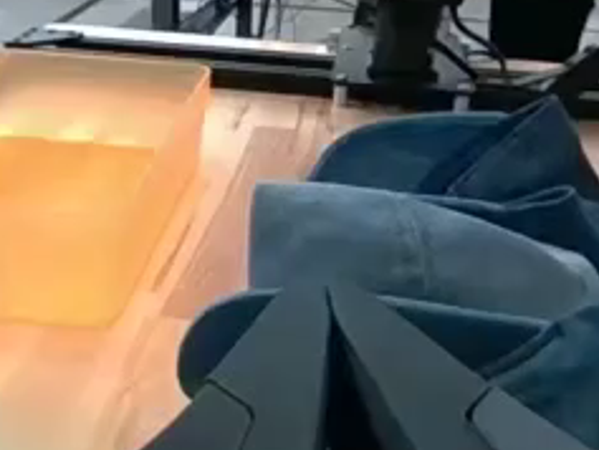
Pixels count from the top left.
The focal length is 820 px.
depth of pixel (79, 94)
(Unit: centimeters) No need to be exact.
62 cm
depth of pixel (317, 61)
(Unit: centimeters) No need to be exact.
79 cm
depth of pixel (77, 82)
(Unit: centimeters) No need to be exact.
61 cm
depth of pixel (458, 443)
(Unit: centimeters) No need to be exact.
7 cm
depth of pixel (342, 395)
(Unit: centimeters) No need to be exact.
9 cm
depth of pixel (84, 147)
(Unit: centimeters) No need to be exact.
61 cm
